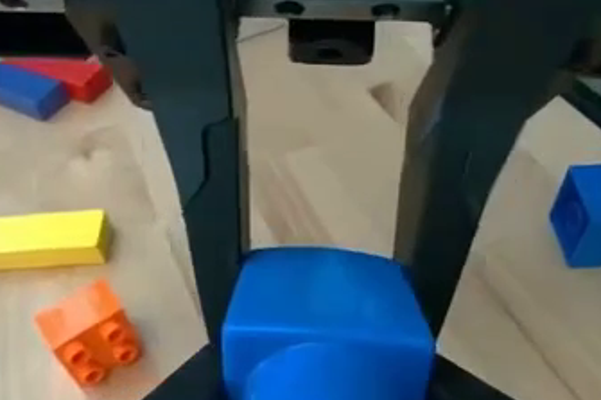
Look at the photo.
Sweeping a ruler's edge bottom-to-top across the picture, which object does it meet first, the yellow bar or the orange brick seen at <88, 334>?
the orange brick
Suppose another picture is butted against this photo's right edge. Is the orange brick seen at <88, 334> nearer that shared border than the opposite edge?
no
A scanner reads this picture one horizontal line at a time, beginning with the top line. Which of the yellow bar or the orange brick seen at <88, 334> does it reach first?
the yellow bar
